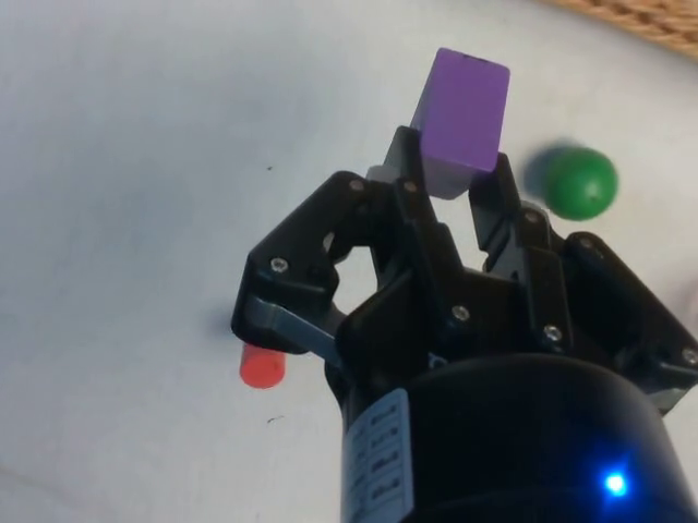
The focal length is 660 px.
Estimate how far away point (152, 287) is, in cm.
44.9
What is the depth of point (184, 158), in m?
0.395
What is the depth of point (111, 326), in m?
0.467
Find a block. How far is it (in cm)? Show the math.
Location: (464, 113)
Edges: (437, 197), (478, 59)
Apparent span = √((478 - 437)² + (197 - 59)²) = 144 px
True span ≈ 4.7 cm
Depth = focal length · true span / apparent span = 660 · 4.7 / 144 = 21.5 cm
